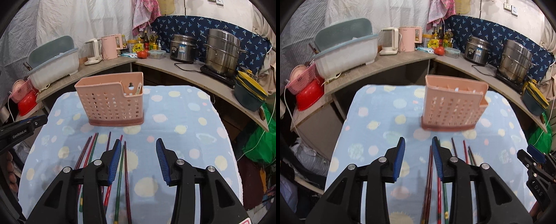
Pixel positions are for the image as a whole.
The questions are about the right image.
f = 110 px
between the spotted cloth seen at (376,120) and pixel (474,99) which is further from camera I'd go with the spotted cloth seen at (376,120).
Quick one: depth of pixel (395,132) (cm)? Estimated at 30.0 cm.
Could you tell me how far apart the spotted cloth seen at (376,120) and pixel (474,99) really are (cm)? The distance is about 29.1 cm.
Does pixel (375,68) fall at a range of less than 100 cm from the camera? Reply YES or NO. YES
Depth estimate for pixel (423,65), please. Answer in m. 0.860 m, roughly.
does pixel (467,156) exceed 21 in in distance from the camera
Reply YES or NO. NO
